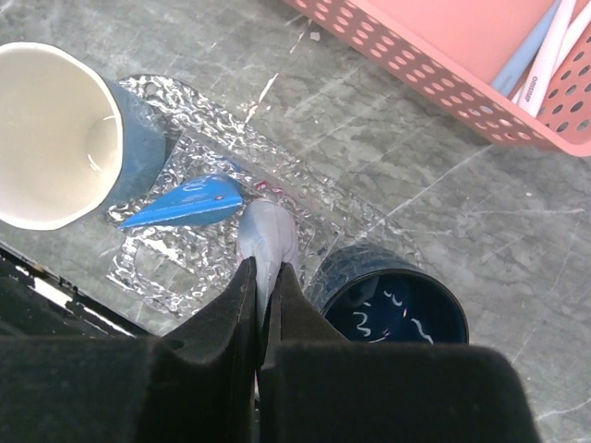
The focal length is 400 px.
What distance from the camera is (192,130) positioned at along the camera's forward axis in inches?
11.47

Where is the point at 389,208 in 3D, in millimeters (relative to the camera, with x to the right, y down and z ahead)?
(71, -10, 308)

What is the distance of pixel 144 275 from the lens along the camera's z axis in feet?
1.00

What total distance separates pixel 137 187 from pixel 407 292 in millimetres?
194

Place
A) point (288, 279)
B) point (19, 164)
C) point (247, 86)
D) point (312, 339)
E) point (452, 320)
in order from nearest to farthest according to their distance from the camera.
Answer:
point (312, 339)
point (288, 279)
point (19, 164)
point (452, 320)
point (247, 86)

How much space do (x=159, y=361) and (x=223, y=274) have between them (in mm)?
277

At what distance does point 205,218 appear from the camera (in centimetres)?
15.5

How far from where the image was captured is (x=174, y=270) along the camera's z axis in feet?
1.00

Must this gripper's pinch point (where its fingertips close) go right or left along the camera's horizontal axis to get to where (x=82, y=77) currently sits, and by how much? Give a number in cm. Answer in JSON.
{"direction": "left", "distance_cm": 9.3}

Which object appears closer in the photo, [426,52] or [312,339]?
[312,339]

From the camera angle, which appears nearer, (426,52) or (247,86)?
(426,52)

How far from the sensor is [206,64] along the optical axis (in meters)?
0.29

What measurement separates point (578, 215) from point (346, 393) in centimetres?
36.1

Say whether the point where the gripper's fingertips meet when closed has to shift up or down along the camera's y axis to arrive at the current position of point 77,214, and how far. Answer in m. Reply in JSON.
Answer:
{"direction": "up", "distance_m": 0.021}

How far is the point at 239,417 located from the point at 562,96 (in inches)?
11.79

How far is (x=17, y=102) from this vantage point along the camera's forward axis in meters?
0.19

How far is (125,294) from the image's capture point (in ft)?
1.00

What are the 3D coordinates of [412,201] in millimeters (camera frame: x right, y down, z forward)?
(89, -15, 308)

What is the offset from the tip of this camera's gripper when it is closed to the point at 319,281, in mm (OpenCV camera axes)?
(25, 22, 116)

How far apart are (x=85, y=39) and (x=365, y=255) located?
0.25 m

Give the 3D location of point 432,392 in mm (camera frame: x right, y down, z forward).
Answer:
(11, 13, 31)

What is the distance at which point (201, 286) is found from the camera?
0.31 meters

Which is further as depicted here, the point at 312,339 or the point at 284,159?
the point at 284,159

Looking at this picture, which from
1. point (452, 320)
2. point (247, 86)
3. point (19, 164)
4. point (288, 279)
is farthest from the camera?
point (247, 86)

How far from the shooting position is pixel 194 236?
30.2 centimetres

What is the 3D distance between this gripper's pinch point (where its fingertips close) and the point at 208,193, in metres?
0.04

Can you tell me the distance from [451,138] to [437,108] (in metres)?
0.03
